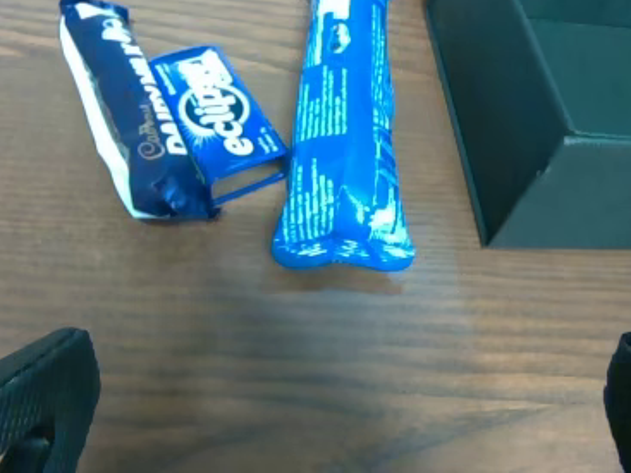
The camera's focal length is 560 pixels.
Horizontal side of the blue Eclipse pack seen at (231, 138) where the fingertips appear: right
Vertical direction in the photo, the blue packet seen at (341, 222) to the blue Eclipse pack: up.
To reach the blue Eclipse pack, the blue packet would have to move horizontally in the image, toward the left.
